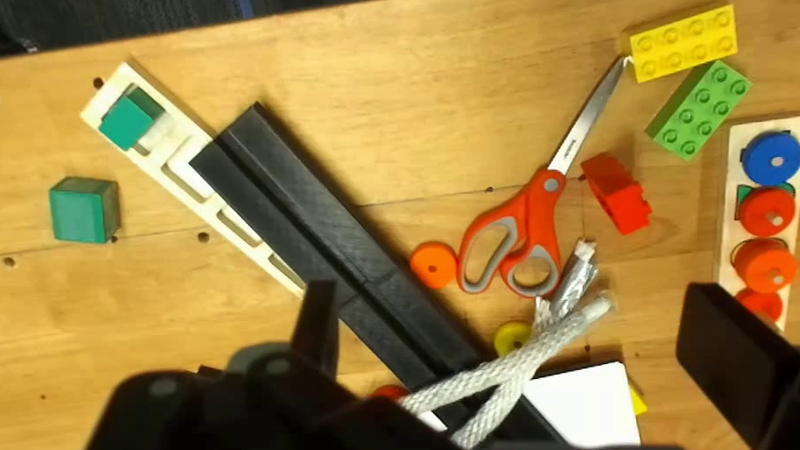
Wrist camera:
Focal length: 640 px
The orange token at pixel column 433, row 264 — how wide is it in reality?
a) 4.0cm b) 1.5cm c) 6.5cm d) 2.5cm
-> a
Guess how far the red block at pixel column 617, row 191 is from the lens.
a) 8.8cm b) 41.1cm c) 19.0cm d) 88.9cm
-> b
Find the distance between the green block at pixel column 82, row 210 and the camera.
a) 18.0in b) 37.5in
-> a
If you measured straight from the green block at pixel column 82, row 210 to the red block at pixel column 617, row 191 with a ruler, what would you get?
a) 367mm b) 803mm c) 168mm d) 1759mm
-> a
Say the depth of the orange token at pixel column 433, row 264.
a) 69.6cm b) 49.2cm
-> b
